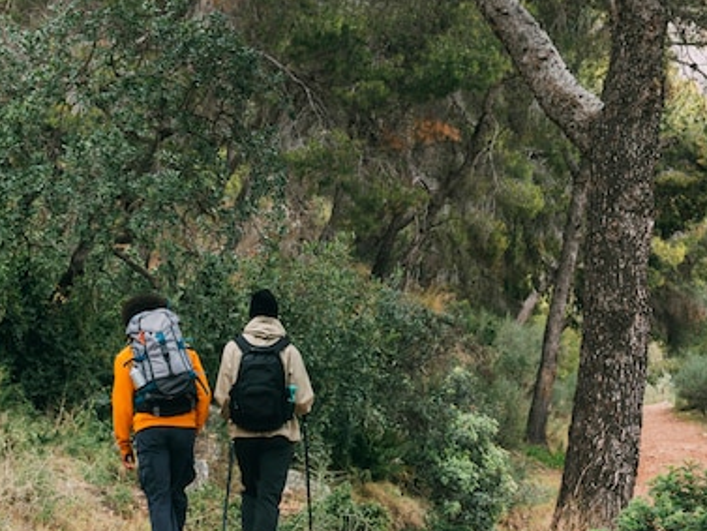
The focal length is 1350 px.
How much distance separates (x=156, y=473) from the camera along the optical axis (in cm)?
915

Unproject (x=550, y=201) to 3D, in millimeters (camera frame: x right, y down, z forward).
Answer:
(4247, -1375, 29359)

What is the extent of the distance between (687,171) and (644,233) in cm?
1885

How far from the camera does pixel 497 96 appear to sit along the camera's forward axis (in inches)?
993

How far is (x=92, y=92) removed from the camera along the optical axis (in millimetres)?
15586

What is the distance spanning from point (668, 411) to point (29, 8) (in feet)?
74.3

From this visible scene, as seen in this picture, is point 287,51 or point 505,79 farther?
point 505,79

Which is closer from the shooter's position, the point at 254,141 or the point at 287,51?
the point at 254,141

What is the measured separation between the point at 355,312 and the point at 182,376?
7.86 m

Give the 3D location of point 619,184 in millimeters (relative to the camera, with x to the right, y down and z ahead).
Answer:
(2037, -617, 10431)

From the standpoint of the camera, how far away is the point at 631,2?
10613mm

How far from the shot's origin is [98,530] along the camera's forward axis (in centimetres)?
1345

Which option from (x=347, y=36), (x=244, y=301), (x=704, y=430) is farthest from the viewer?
(x=704, y=430)

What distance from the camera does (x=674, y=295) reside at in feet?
129

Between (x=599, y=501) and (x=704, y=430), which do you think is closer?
(x=599, y=501)

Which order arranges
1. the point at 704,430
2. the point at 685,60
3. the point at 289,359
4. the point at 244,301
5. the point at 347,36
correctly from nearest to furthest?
the point at 289,359
the point at 244,301
the point at 347,36
the point at 685,60
the point at 704,430

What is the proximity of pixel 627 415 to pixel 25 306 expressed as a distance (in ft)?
28.2

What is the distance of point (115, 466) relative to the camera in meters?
15.2

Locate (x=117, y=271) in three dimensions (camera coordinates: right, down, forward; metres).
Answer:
(-2.81, 0.07, 16.01)

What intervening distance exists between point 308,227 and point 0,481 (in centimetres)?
895

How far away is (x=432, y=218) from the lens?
25.3 m

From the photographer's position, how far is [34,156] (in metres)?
15.3

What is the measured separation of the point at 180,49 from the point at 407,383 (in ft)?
18.0
